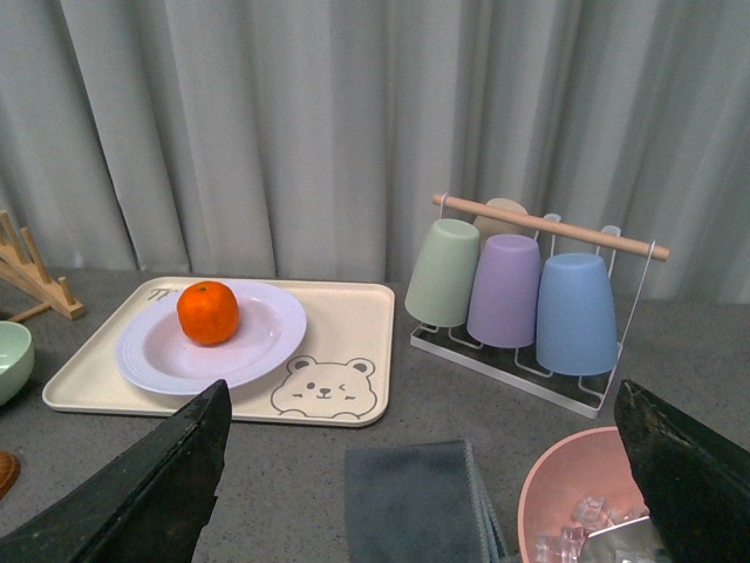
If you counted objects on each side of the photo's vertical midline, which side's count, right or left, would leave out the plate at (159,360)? right
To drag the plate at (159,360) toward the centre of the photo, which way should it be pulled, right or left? right
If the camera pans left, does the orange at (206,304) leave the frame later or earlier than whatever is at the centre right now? later
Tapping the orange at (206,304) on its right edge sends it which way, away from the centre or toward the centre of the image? away from the centre
